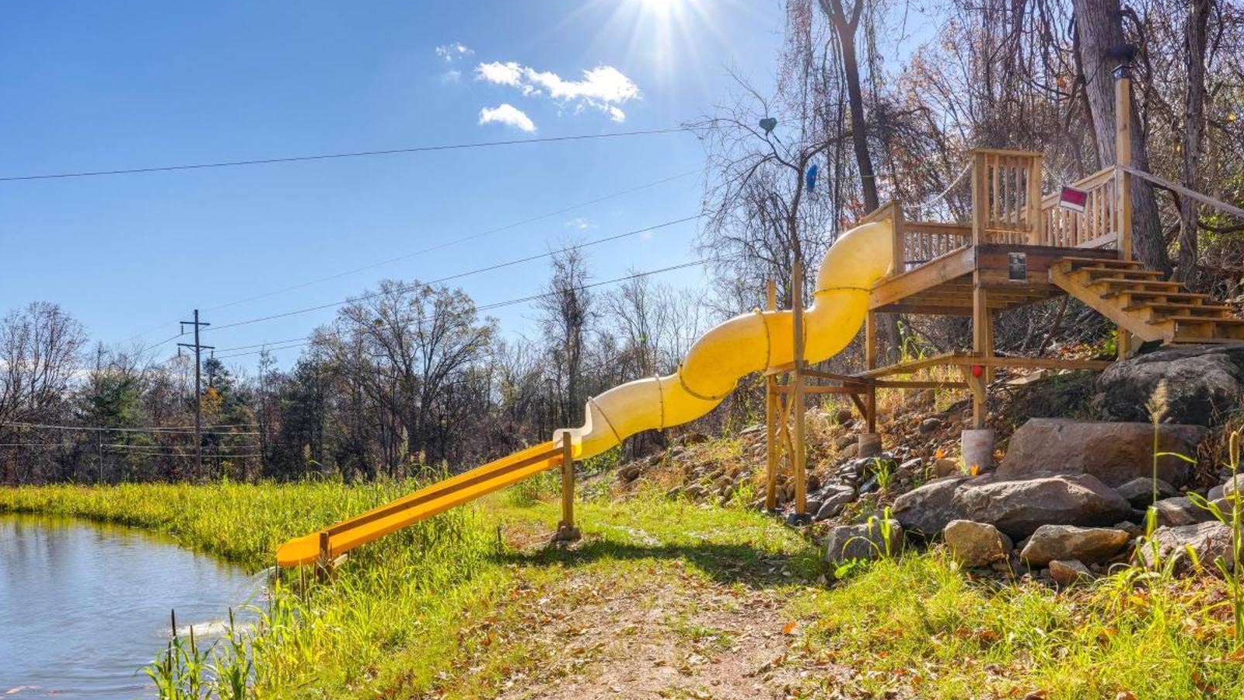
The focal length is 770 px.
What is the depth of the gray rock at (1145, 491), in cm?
489.8
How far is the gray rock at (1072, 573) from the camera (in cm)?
429.7
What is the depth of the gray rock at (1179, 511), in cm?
432.4
